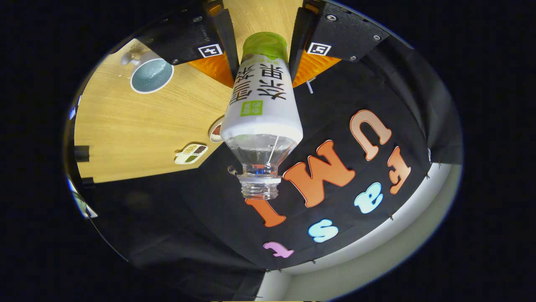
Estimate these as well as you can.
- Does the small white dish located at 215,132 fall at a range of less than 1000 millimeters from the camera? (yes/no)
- Yes.
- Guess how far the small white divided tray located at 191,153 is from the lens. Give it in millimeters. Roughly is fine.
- Around 591 millimeters.
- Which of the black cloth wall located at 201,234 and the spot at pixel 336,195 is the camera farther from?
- The black cloth wall located at 201,234.
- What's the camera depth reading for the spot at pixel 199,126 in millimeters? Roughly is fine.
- Around 475 millimeters.
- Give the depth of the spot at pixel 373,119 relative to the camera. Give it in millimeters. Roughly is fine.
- Around 627 millimeters.
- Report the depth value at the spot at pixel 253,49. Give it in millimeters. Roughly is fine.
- Around 109 millimeters.
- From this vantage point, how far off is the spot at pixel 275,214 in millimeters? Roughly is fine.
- Around 763 millimeters.
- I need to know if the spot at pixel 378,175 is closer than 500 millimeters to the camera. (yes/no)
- No.
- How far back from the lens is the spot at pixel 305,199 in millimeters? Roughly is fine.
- Around 714 millimeters.
